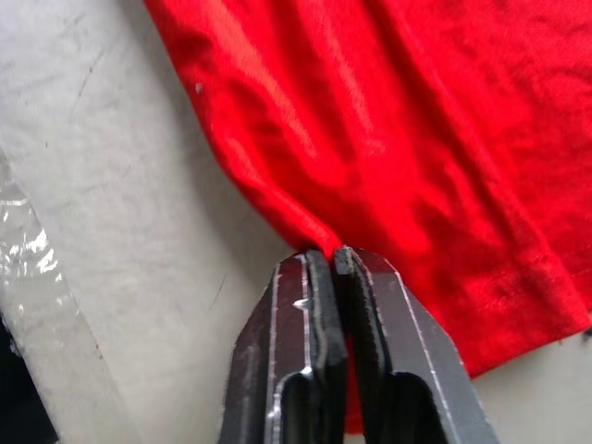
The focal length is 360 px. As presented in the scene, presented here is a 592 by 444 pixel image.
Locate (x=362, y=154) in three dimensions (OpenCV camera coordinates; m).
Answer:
(0.019, -0.019, 0.103)

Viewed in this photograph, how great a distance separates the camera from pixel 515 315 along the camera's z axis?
10.2 cm

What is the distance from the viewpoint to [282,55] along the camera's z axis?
106mm

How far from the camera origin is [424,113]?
0.359 ft

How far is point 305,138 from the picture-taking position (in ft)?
0.338

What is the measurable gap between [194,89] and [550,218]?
112mm

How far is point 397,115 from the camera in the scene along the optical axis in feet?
0.361

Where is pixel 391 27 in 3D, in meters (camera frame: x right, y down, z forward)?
(0.029, -0.059, 0.109)

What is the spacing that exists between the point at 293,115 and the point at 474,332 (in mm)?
80

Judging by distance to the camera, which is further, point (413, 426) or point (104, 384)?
point (104, 384)

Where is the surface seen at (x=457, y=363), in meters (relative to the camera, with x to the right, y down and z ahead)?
(0.027, 0.024, 0.060)

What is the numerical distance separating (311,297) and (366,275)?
0.014 m

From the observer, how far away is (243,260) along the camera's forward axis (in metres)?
0.112

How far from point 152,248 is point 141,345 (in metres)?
0.031

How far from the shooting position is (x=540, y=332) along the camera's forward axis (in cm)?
10.1

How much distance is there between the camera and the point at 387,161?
106mm

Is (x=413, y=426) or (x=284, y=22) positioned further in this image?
(x=284, y=22)

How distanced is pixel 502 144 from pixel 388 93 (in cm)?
3.9

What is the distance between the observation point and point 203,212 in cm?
11.3

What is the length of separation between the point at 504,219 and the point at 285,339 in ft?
0.258
